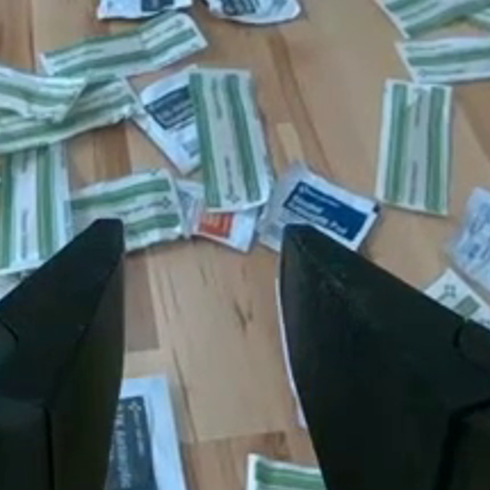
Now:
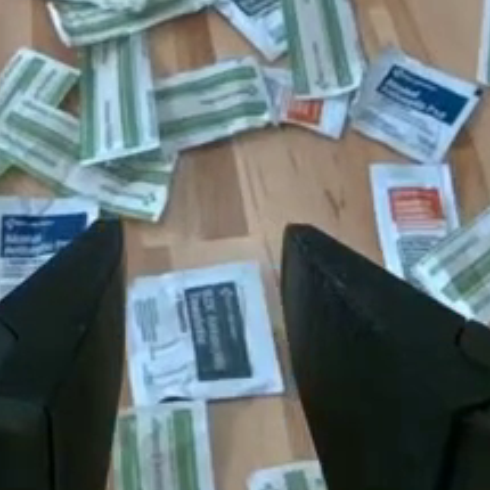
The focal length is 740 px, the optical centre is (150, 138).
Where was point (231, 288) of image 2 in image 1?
[139, 402]
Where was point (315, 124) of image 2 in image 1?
[225, 237]
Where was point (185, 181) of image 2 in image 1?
hidden
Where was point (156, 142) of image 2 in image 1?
hidden
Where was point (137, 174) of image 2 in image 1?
hidden
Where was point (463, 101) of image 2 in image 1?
[363, 217]
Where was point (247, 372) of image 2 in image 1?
out of view
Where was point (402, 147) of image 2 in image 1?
hidden
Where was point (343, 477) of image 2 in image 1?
on the gripper
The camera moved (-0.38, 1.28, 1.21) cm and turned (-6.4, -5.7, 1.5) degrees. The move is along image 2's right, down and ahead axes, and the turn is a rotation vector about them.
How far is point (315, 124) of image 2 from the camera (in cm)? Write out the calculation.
Same point in image 1: (225, 237)
Lens distortion: small
Corrected for the turn = (225, 237) rotated by (6.4, 5.7, -1.5) degrees = (301, 152)
Disparity in y = 152 - 124 = 28 px
Pixels from centre = 152 - 138 = 14 px
Depth = (focal length · move down - pixels from centre · move ahead) / disparity = (740 · 1.28 - 14 · 1.21) / 28 = (947.2 - 16.94) / 28 = 930.26 / 28 = 33.2 cm
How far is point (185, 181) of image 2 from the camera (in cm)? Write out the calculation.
Same point in image 1: hidden, so can't triangulate
Depth ≈ 31.6 cm
